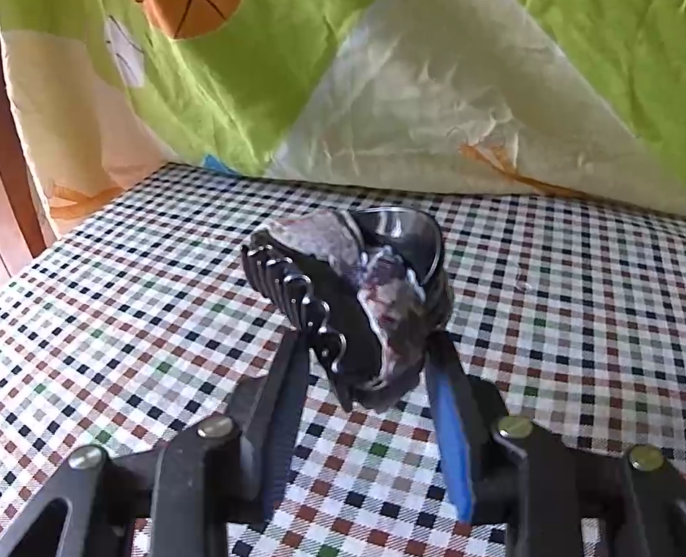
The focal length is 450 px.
From where the picture was taken, the point at x=405, y=169 is about 12.4 inches away.
The distance from the camera to the point at x=595, y=13 is 7.8 inches.
Comparing how far the point at x=417, y=219 and the point at x=7, y=42 are from the camera, the nearer is the point at x=417, y=219.
The point at x=528, y=397 is at a depth of 7.3 inches.
Going straight from the point at x=75, y=391 to the point at x=510, y=87 covers 12.6 inches.
As far as I can tell, the point at x=510, y=87 is 10.3 inches from the camera.
The distance of the point at x=595, y=13 from the point at x=417, y=219 is about 8.1 inches.
In camera coordinates, the point at x=75, y=391 has a depth of 7.6 inches.
